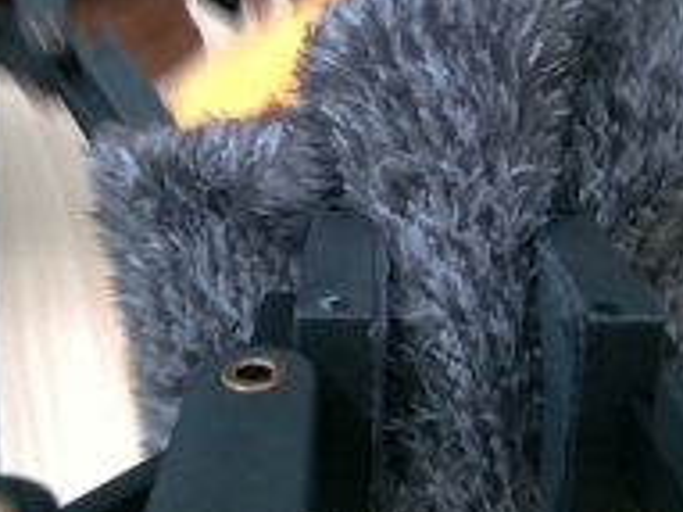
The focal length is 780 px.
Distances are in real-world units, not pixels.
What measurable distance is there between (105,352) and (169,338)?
7.85 inches

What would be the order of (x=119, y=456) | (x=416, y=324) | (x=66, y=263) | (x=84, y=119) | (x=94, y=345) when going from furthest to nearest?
(x=66, y=263)
(x=94, y=345)
(x=119, y=456)
(x=84, y=119)
(x=416, y=324)

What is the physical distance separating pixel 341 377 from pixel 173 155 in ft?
0.11

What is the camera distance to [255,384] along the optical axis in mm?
71

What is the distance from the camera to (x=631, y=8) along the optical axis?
0.09 meters

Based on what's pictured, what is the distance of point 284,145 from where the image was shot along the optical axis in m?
0.09

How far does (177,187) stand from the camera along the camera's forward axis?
93mm

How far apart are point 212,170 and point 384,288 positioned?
26 mm

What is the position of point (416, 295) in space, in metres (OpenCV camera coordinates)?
(0.009, 0.004, 0.088)

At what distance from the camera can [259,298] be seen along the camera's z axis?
95 mm

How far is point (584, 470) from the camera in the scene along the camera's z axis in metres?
0.08

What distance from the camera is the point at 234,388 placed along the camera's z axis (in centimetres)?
7.0

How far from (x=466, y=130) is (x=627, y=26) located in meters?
0.02

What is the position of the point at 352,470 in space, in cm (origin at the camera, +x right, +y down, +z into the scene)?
(0.1, 2.1, 8.0)

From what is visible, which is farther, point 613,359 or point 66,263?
point 66,263

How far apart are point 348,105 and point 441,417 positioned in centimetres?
3.7

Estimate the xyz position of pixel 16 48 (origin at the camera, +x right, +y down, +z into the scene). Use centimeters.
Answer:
(-6.9, -4.4, 16.4)

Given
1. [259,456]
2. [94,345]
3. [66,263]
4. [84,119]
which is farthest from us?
[66,263]

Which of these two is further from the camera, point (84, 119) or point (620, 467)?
point (84, 119)

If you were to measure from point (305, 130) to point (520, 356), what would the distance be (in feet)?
0.12

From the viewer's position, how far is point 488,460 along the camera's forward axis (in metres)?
0.09

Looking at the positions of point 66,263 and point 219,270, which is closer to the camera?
point 219,270

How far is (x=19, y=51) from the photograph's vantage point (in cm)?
16.4
